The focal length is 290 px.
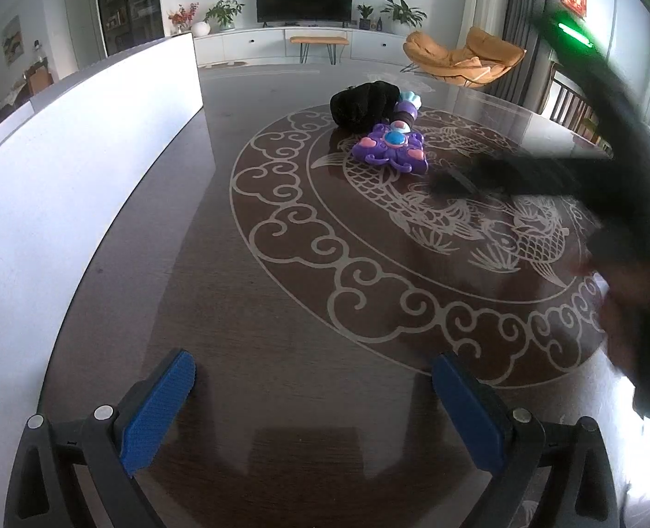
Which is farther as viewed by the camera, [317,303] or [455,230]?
[455,230]

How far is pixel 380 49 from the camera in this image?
6.605 feet

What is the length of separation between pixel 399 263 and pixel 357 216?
0.04 m

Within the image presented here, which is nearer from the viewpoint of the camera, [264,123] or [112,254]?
[112,254]

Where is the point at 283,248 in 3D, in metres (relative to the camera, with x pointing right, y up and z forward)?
(-0.021, 0.008, 0.145)

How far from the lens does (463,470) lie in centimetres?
8.1

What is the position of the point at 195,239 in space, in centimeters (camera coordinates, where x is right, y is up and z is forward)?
(-7.1, 1.4, 14.7)

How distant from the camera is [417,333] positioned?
11.8 centimetres

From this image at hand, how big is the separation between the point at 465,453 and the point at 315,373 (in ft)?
0.23

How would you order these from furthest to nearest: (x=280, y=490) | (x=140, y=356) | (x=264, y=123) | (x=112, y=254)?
(x=264, y=123) → (x=112, y=254) → (x=140, y=356) → (x=280, y=490)

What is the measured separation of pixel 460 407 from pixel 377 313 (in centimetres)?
5.6

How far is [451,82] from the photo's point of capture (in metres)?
1.38

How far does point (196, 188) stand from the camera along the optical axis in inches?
6.96

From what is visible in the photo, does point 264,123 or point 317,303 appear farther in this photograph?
point 264,123

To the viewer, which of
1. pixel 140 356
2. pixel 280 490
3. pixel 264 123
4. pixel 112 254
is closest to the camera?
pixel 280 490

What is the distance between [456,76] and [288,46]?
155.7cm

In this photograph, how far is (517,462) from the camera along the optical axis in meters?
0.05

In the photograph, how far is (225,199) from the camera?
16.8 centimetres

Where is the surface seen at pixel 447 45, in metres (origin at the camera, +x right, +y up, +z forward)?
(1.215, 2.122, 1.998)

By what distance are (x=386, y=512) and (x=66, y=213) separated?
211mm

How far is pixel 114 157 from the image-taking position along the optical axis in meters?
0.15

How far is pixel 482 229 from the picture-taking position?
0.531ft

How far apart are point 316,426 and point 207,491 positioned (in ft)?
0.16
